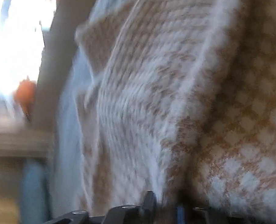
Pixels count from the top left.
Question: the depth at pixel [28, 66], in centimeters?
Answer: It's about 200.7 cm away.

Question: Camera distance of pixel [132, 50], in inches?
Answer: The depth is 8.7 in.

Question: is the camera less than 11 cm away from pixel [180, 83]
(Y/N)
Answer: N

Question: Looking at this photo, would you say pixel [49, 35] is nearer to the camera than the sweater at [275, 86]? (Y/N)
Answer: N

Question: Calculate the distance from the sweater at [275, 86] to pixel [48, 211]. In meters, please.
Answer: Approximately 0.967 m.

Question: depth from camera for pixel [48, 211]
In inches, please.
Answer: Close to 33.1 in.

